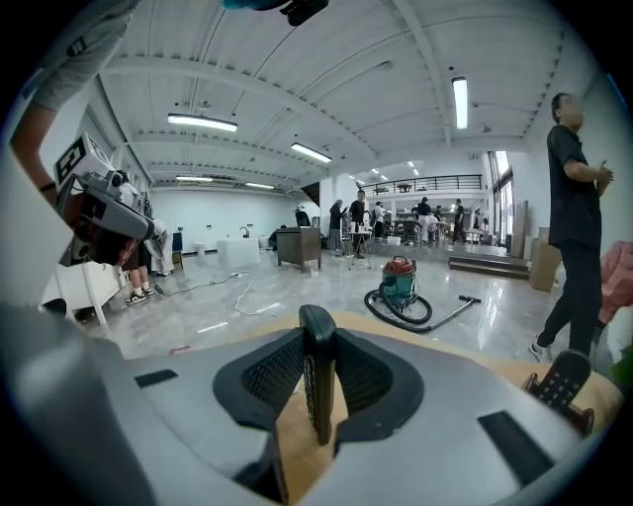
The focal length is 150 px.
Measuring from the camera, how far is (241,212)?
18.171 feet

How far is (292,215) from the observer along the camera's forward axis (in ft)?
21.710

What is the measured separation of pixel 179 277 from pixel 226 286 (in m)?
1.283

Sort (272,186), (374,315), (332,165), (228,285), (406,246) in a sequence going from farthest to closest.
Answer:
(272,186), (332,165), (406,246), (228,285), (374,315)

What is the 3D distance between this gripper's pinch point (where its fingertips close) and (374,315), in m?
1.258

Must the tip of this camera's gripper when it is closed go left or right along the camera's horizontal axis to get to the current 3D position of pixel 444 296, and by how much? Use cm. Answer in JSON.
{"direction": "right", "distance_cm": 142.3}

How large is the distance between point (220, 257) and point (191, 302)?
7.160 feet

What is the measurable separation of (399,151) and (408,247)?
2505 mm

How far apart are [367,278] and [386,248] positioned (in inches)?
86.26

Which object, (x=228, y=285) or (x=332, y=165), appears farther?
(x=332, y=165)

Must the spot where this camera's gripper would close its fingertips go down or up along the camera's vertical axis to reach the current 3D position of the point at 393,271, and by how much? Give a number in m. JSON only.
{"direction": "down", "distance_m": 0.092}

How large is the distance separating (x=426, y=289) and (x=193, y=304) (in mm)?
2703

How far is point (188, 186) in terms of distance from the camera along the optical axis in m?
4.049

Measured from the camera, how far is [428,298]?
1368 millimetres

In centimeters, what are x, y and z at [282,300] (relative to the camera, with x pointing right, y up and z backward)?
(-37.7, -47.8, -149.2)

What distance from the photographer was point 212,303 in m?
1.343

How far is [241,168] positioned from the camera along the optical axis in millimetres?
4217

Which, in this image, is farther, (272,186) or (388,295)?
(272,186)

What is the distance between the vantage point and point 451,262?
2507 millimetres

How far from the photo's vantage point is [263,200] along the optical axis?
19.518 ft

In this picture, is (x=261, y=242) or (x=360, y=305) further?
(x=261, y=242)

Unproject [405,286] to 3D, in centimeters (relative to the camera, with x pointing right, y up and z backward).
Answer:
(78.5, -28.4, -124.0)

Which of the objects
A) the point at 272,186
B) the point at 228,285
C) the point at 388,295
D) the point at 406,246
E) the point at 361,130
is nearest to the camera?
the point at 388,295

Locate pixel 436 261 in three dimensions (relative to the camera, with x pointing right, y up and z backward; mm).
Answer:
(2772, -152, -2990)

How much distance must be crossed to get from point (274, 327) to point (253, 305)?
116.5 cm

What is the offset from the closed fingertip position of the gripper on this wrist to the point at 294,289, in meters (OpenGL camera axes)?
(-0.297, -0.372, -1.712)

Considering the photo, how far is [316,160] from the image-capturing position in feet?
13.507
